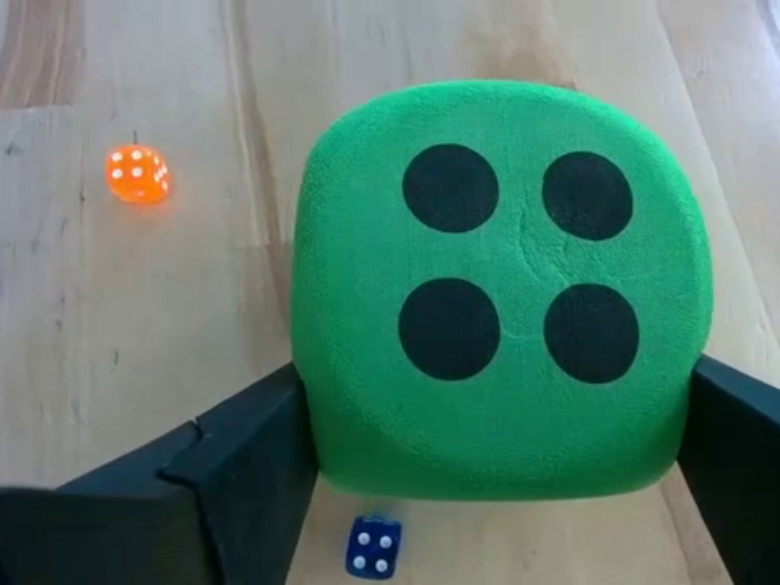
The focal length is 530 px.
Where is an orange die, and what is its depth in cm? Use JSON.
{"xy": [138, 176], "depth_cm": 16.5}
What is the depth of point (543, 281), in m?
0.091
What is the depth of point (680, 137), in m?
0.199
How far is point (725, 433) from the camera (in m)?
0.083
